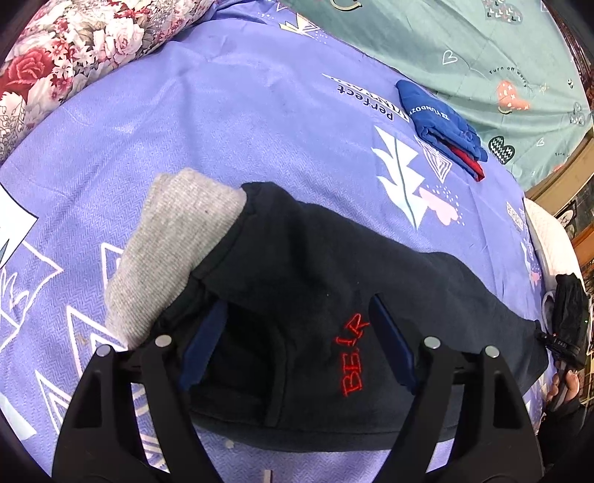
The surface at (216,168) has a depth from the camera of 169 millimetres.
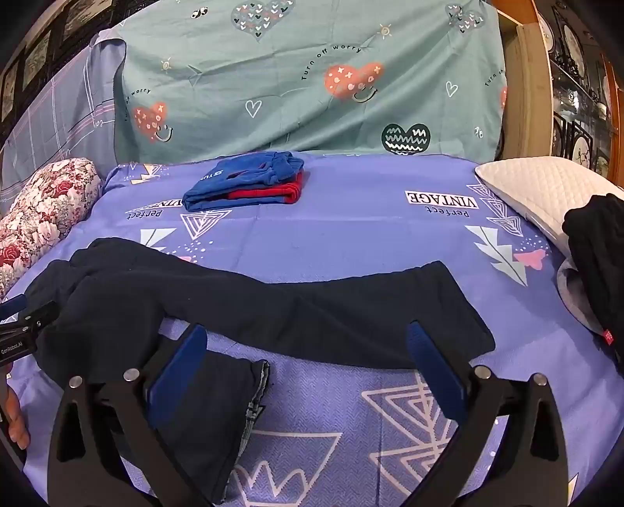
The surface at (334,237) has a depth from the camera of 345 millimetres.
